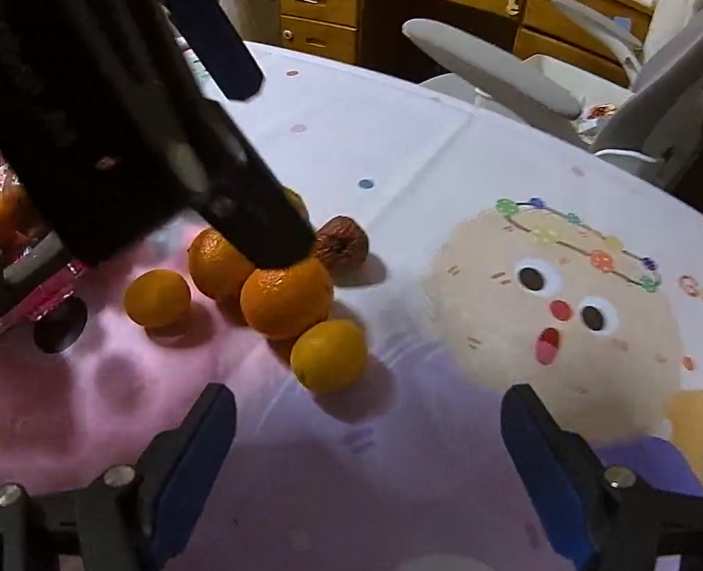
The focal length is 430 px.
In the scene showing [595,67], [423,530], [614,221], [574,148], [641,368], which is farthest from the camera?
[595,67]

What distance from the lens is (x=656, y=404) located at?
190 mm

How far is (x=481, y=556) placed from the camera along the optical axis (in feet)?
0.496

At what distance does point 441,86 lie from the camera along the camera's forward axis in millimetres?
811

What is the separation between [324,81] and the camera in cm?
39.3

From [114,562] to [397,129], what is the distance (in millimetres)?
347

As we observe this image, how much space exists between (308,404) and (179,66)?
0.539 ft

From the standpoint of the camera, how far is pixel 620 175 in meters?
0.319

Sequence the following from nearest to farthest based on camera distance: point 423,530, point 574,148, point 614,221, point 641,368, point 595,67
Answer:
1. point 423,530
2. point 641,368
3. point 614,221
4. point 574,148
5. point 595,67

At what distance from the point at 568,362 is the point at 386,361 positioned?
101 millimetres

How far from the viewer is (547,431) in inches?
3.54

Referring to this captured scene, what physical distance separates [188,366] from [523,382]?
172 mm

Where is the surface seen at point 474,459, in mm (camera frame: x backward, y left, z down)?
(-179, -56, 81)

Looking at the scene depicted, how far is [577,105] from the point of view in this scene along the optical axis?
38.7 centimetres

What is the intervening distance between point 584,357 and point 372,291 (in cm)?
12.6

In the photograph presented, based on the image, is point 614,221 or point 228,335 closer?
point 228,335

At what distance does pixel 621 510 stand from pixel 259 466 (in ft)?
0.503

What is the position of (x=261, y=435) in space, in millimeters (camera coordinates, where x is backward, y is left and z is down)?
(-186, 42, 69)

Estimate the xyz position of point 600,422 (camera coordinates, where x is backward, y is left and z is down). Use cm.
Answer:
(-18.7, -12.9, 7.2)

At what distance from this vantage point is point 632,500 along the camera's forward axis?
63 mm

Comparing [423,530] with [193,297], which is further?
[193,297]

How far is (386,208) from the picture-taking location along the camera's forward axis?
0.279 m

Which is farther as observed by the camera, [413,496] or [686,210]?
[686,210]
